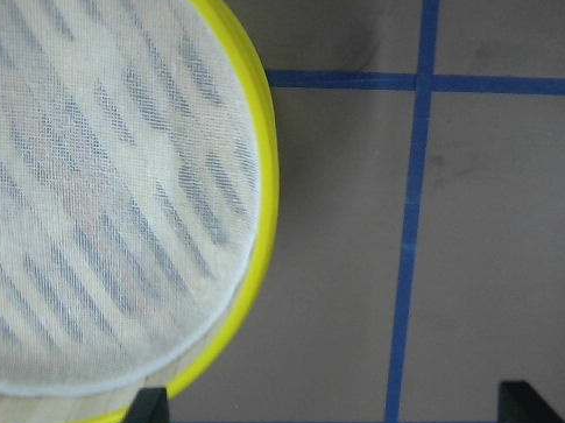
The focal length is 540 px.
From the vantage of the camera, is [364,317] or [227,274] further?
[364,317]

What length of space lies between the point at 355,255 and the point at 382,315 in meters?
0.046

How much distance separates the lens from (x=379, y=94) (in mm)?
318

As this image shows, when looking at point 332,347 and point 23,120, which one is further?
point 332,347

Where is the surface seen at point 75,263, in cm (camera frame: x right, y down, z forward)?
(-10.6, 2.7, 27.9)

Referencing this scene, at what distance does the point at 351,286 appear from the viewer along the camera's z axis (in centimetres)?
35.4

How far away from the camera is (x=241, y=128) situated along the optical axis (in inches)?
9.76

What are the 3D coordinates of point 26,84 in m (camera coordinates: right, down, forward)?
(-0.121, -0.060, 0.256)

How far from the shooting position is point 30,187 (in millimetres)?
268

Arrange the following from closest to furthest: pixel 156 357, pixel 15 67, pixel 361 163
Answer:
pixel 15 67
pixel 156 357
pixel 361 163

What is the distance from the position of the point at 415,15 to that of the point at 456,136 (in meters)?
0.076

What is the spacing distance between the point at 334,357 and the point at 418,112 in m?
0.170

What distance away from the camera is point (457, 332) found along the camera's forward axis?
36.6cm

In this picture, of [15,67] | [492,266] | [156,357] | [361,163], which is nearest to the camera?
[15,67]

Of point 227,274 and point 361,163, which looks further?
point 361,163

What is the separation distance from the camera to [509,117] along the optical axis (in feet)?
1.064

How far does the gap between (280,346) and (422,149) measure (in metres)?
0.159

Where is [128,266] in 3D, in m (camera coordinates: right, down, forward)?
(-0.079, 0.028, 0.280)

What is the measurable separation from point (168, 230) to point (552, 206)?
9.41 inches

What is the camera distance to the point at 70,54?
25.4 cm

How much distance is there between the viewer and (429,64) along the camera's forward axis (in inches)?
12.36

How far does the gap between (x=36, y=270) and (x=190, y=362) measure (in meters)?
0.100

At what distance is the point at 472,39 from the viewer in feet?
1.018
